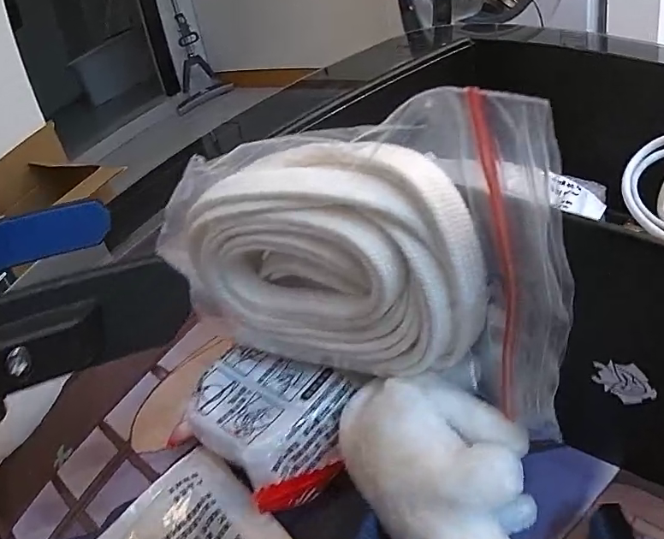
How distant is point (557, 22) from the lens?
1.08 m

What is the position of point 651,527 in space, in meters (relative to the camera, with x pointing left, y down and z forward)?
(-0.077, 0.063, 0.100)

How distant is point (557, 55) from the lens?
0.591 ft

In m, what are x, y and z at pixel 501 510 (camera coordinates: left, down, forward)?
(-0.032, 0.047, 0.091)

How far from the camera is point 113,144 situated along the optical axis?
7.174 feet

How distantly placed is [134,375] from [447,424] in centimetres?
15.0

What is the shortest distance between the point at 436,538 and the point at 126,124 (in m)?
2.46

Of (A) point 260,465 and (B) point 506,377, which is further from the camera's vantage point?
(A) point 260,465

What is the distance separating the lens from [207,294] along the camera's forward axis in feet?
0.46

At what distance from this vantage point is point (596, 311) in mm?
95

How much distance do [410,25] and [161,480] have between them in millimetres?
1372

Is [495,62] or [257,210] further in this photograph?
[495,62]

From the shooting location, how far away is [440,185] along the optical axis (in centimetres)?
9.3

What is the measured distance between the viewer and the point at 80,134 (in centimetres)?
242.6

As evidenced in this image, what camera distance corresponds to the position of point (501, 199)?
8.4cm

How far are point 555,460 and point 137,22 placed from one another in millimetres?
2736

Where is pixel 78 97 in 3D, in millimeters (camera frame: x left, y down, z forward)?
(1523, -1047, 2700)

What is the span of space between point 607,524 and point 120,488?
0.15m

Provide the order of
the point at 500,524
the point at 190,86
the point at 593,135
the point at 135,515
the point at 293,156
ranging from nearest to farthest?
the point at 500,524 → the point at 293,156 → the point at 135,515 → the point at 593,135 → the point at 190,86

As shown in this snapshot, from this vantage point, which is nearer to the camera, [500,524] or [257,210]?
[500,524]

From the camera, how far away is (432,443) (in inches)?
3.84

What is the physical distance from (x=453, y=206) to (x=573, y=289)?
0.03m

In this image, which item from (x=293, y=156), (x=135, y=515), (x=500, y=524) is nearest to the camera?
(x=500, y=524)
